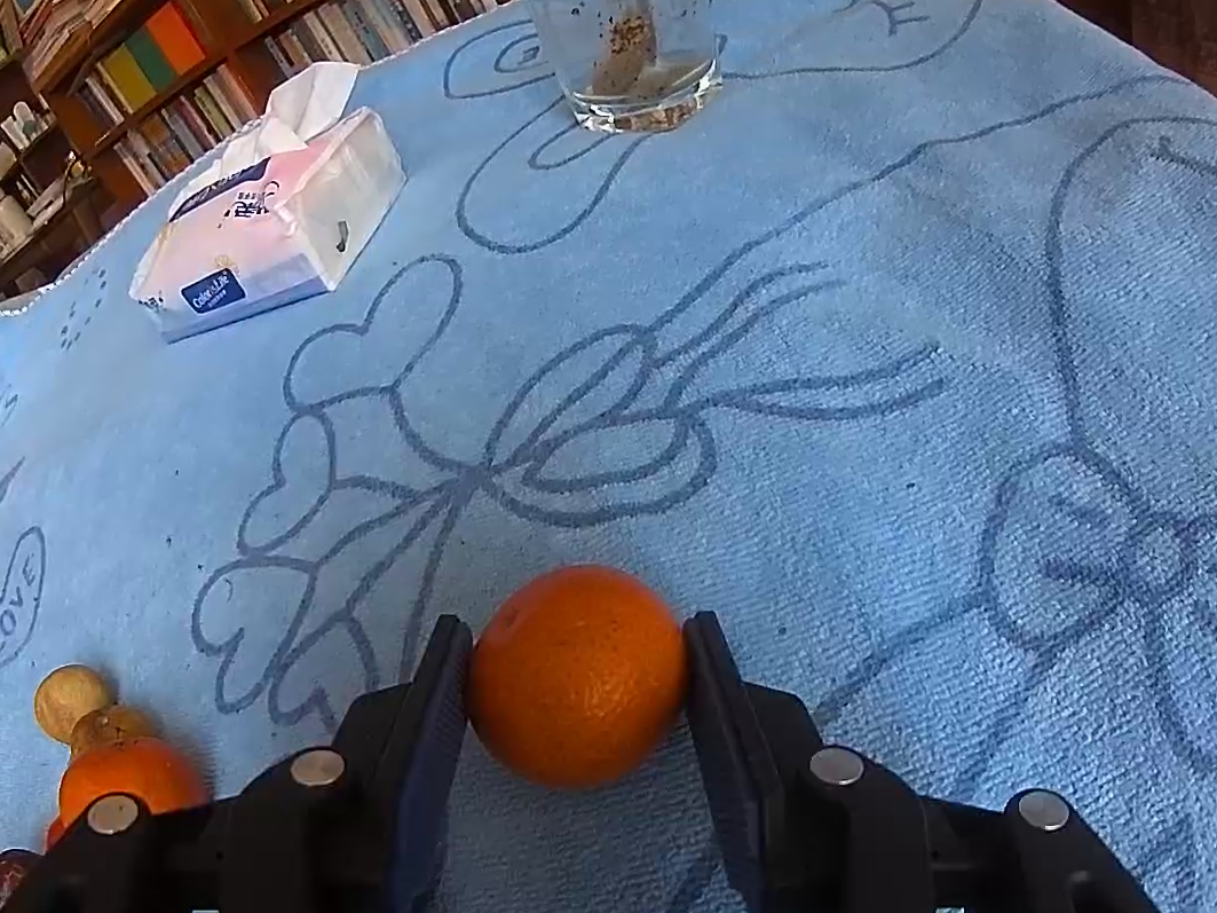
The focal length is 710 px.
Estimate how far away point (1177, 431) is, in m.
0.104
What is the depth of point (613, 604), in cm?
11.0
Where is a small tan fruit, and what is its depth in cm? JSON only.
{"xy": [70, 692], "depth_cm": 16.8}
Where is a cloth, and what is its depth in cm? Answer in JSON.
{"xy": [1043, 434], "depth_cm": 12.3}
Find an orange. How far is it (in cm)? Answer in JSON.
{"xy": [579, 661], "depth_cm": 10.3}
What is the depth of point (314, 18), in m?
1.172
